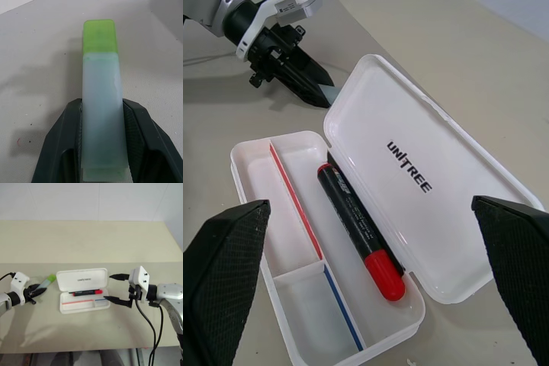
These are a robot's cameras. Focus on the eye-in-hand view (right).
Depth-wise, which is further back, point [202, 254] or the red marker at [361, 229]?
the red marker at [361, 229]
Depth-wise, which is further back, point [378, 126] or point [536, 272]?
point [378, 126]
Depth-wise, which is further back, point [287, 48] or point [276, 318]?
point [287, 48]
I want to know how far point [379, 193] is from the camera. Answer in cm.
23.4 centimeters
Point [277, 204]: more than 50 centimeters from the lens or not? Answer yes or no.
no
Estimate how far the red marker at [361, 229] lies from point [536, 272] in the physical scene. Answer in cm.
15.4 centimeters
